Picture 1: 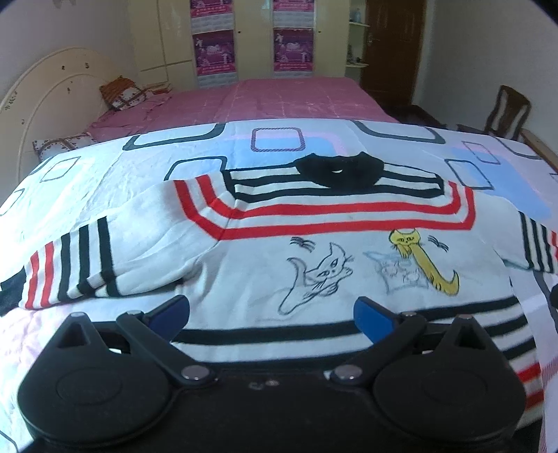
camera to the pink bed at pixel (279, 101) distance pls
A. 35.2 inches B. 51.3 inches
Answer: B
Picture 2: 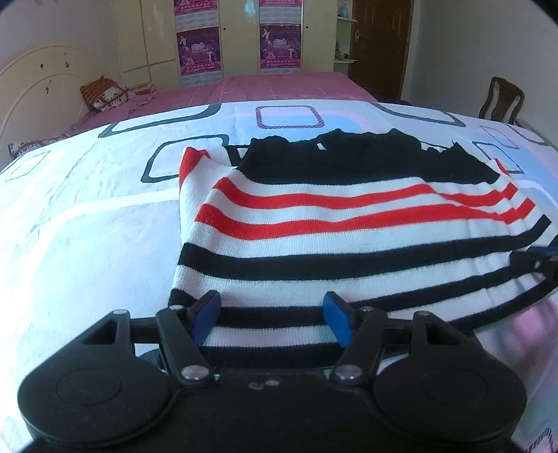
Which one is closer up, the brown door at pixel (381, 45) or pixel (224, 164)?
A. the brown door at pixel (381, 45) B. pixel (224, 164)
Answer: B
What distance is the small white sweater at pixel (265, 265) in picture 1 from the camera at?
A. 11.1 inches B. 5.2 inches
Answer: A
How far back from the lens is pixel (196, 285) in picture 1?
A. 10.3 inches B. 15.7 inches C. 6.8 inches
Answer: A
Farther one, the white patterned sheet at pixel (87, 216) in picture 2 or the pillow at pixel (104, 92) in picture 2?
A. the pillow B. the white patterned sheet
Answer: A
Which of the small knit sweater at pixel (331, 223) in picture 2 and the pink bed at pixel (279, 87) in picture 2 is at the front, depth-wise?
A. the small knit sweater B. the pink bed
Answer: A
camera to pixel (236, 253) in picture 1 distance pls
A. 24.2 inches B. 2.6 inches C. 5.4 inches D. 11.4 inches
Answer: D
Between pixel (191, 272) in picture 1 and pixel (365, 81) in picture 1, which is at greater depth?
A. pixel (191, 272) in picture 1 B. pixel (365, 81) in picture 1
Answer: B
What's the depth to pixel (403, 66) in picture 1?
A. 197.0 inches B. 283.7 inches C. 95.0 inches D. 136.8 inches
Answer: C
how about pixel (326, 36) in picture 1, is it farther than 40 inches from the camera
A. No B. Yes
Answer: B
